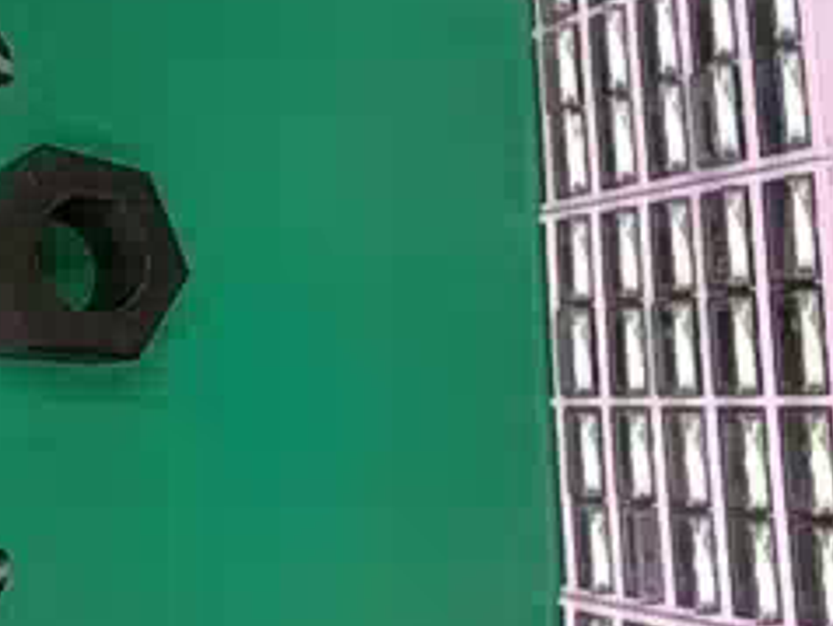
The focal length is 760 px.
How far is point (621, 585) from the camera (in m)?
0.604
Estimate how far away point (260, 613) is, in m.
0.425
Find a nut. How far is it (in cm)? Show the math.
Location: (12, 281)
Edge pixels: (64, 152), (64, 358)
Size in the image = 358 − 152 = 206 px
True size ≈ 8.6 cm
Distance = focal length × true size ÷ size in the image = 760 × 8.6 ÷ 206 = 31.7 cm
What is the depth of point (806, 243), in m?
0.517
